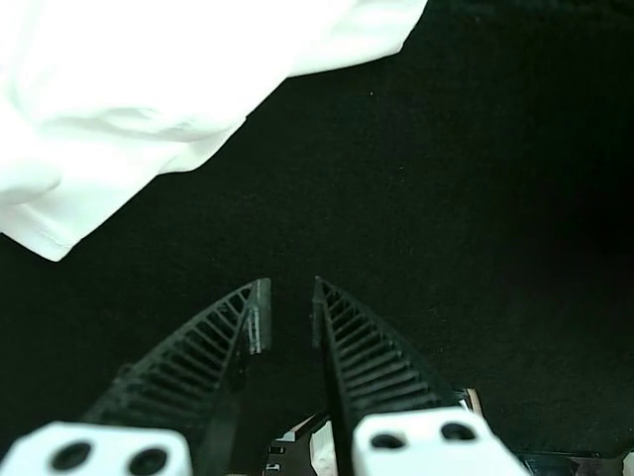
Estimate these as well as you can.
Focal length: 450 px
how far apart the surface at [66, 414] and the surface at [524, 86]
Around 318 millimetres

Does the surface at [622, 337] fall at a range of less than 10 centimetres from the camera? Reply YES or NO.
NO

